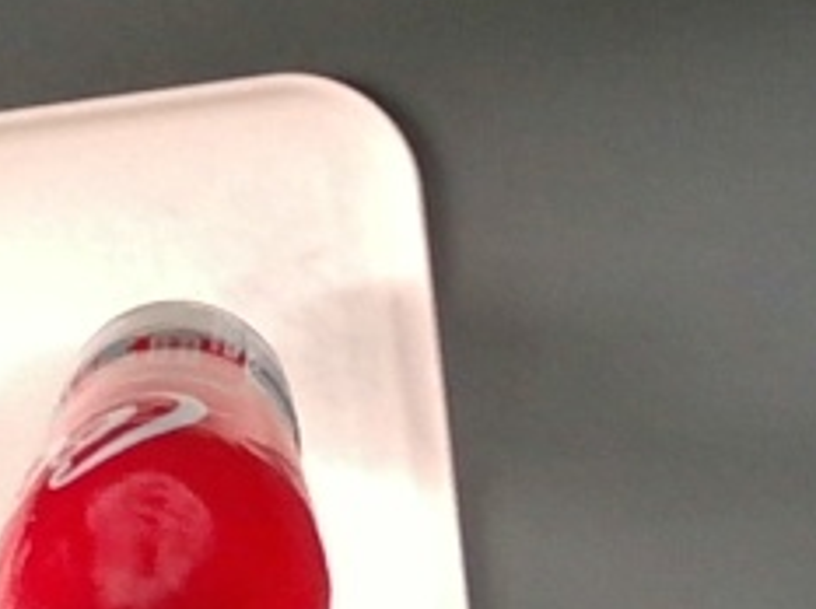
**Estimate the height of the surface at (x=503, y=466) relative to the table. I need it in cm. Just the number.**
0.0

